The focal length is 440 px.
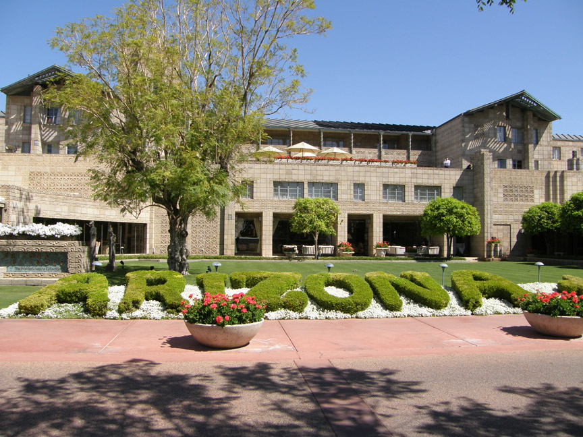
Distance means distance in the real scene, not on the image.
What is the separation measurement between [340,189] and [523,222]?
14.7 metres

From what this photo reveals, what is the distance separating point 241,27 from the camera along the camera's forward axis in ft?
52.7

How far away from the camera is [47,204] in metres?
25.0

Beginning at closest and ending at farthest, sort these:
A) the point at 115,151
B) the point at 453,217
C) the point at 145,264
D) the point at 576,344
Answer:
the point at 576,344
the point at 115,151
the point at 145,264
the point at 453,217

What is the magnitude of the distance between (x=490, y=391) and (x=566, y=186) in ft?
122

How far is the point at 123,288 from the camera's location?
1258 centimetres

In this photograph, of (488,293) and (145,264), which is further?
(145,264)

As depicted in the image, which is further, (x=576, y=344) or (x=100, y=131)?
(x=100, y=131)

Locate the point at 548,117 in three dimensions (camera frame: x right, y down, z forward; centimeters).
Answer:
(2551, -1000, 4319)

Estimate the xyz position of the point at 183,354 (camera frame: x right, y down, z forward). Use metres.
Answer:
(-1.83, 2.32, 7.43)

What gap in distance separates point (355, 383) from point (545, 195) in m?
37.0

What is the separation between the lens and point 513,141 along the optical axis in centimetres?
4316

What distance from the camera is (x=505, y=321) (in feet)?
35.3

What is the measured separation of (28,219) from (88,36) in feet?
42.9

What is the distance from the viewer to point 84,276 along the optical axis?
12531mm

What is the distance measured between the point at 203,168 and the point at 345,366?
969 centimetres

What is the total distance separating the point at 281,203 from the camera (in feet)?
109

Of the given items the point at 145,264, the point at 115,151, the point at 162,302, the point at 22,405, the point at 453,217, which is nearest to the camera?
the point at 22,405

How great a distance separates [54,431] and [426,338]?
6866 mm

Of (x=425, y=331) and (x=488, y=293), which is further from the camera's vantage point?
(x=488, y=293)

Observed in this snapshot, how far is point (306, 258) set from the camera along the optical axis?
30266mm

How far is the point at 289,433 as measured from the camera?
4.58m

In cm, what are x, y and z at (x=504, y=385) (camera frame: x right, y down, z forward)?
(301, 236, 615)
